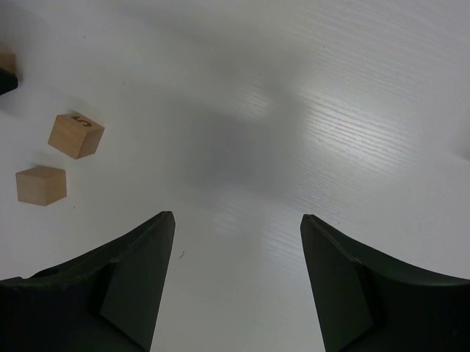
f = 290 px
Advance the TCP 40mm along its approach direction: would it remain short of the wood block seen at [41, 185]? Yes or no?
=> yes
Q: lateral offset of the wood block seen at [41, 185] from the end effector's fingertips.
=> left: 184mm
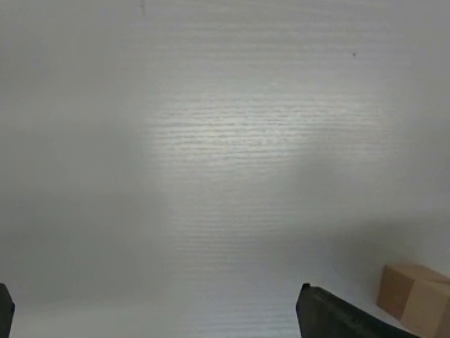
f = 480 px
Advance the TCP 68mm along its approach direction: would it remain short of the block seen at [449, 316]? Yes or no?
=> no
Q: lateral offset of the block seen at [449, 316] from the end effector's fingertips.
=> right: 154mm
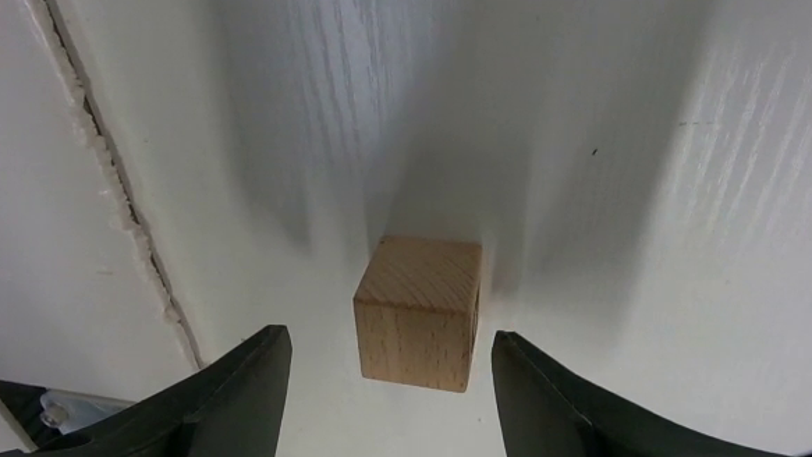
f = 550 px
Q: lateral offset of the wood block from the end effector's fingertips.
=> right: 8mm
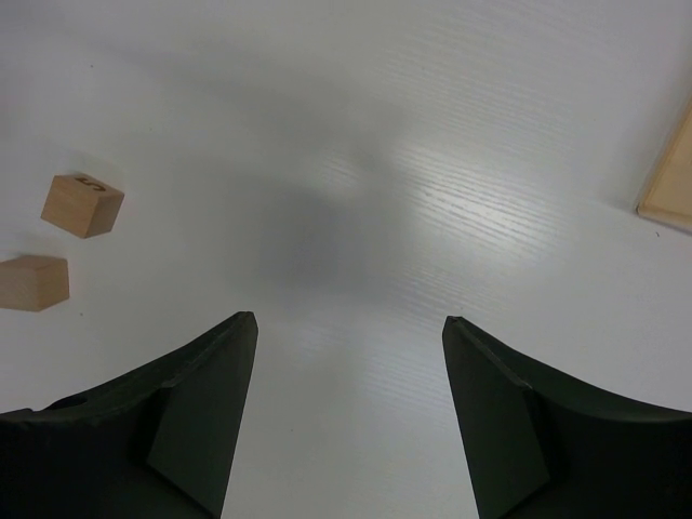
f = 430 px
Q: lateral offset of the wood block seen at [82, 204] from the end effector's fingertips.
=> left: 163mm
